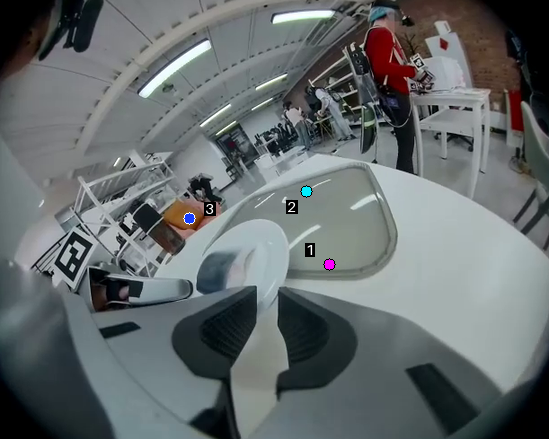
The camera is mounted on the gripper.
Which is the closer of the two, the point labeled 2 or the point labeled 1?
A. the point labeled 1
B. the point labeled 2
A.

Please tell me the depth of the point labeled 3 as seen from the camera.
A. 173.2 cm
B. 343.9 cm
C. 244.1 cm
A.

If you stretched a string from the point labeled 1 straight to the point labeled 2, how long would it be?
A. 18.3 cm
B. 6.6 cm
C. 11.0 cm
A.

